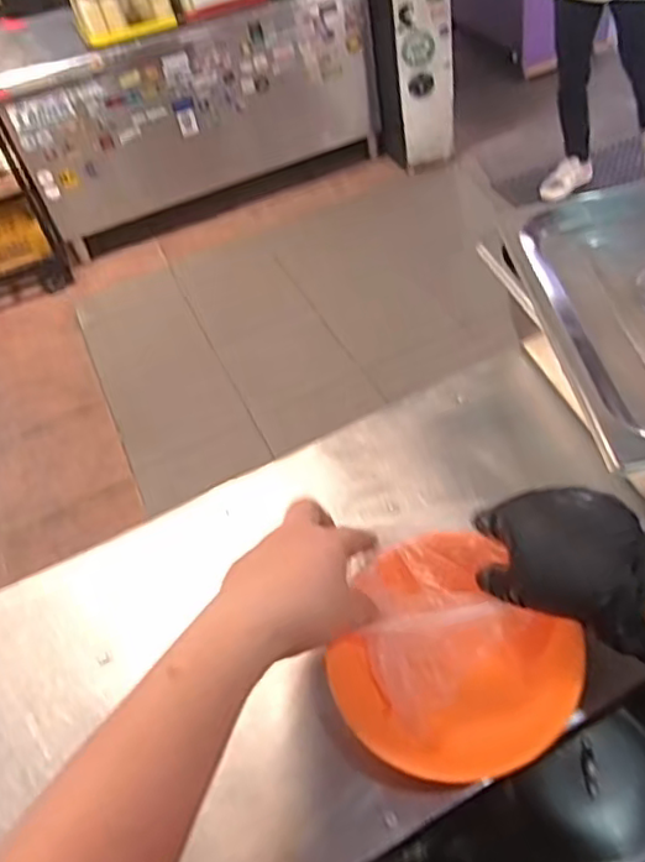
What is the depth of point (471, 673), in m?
0.430
